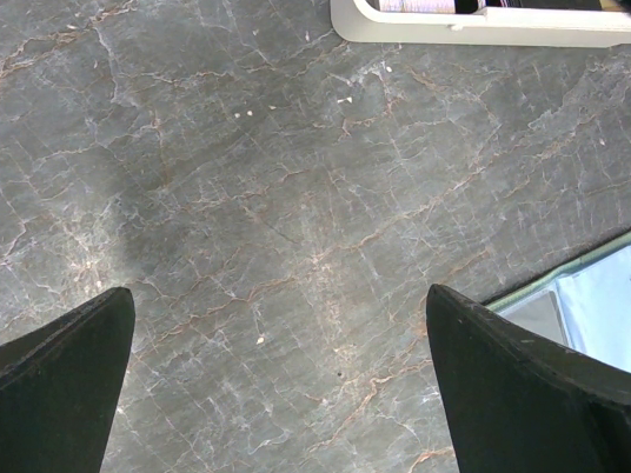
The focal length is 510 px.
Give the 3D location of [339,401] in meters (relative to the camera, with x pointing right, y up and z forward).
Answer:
(0.015, -0.104, 0.322)

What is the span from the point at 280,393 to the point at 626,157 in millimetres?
290

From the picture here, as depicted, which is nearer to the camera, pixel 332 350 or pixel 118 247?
pixel 118 247

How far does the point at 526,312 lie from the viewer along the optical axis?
0.352 meters

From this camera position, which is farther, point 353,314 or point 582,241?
point 582,241

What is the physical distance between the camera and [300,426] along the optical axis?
31.6 cm

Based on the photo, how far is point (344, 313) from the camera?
1.040 ft

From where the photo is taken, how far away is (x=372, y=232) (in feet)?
1.041

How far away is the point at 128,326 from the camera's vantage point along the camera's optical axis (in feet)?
0.465

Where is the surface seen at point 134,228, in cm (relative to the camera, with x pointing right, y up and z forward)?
(-10.0, 0.4, 27.5)

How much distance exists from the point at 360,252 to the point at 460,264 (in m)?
0.071

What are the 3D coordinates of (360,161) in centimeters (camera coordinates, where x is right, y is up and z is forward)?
(2.7, 4.5, 31.0)

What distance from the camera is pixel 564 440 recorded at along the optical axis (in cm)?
7.9

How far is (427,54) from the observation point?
31.6 centimetres

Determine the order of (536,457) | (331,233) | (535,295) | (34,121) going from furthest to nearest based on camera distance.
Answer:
(535,295) → (331,233) → (34,121) → (536,457)

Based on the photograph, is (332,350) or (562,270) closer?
(332,350)

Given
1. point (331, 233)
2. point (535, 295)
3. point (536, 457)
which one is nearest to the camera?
point (536, 457)

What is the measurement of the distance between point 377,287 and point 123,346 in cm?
20.7

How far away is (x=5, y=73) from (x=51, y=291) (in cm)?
11.5

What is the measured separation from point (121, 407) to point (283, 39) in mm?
229

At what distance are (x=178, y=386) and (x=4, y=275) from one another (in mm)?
112

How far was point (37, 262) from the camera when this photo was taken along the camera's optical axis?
0.858 feet

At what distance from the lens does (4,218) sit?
0.255 m
